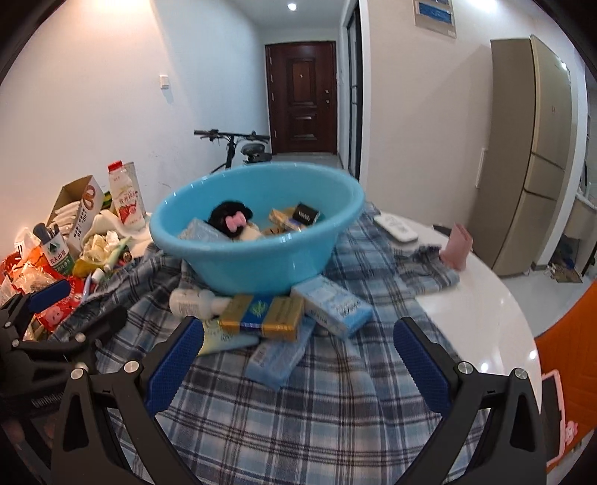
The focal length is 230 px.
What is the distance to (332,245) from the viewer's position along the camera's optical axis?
303 millimetres

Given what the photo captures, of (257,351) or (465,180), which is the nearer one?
(257,351)

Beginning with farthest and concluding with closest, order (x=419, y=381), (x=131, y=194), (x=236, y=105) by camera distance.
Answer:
(x=236, y=105)
(x=131, y=194)
(x=419, y=381)

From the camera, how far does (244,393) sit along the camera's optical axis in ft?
0.65

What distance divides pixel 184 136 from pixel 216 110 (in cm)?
58.9

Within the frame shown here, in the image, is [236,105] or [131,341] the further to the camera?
[236,105]

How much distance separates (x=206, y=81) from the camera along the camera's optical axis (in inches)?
54.70

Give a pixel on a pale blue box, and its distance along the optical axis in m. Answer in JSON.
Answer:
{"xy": [332, 304], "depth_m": 0.251}

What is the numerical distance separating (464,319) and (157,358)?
34.4 centimetres

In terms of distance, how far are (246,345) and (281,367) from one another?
0.177 feet

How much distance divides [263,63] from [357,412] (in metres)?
4.12

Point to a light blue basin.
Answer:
[258,261]

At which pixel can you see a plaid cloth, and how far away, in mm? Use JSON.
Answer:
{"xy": [299, 410], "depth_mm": 183}

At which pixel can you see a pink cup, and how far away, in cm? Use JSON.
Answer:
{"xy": [457, 248], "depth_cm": 31.8}

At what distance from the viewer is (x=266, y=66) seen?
9.407 ft

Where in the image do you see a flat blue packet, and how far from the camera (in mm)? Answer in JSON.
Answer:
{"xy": [278, 356], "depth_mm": 213}

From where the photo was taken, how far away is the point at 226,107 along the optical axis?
6.071 feet

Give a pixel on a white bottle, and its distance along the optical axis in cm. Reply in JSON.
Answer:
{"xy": [187, 300], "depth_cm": 25.6}

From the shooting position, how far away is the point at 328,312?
23.9 cm

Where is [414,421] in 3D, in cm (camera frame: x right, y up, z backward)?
(11.5, -16.7, -15.8)

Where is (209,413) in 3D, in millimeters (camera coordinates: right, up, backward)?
(-89, -163, -176)

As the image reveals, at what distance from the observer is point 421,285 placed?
0.986 ft

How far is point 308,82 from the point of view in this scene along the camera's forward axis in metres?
3.02
